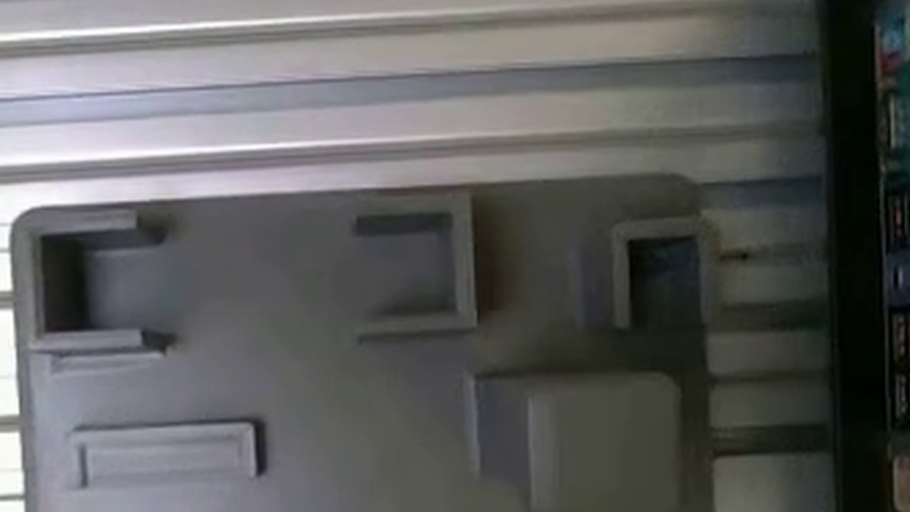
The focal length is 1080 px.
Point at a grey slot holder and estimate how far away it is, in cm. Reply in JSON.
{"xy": [134, 453], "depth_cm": 33.1}
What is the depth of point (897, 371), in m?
0.320
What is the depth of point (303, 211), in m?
0.336
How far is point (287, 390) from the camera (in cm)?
33.6
